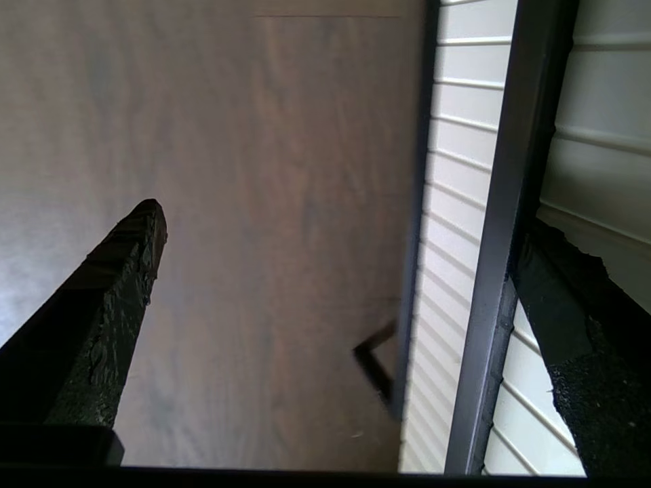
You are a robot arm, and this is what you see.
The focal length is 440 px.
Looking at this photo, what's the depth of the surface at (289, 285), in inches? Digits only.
17.0
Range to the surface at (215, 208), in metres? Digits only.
0.376
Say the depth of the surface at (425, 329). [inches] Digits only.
12.9
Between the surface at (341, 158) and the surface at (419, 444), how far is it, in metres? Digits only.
0.248
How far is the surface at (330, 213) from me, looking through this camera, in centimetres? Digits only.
41.4
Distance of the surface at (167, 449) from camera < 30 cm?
No
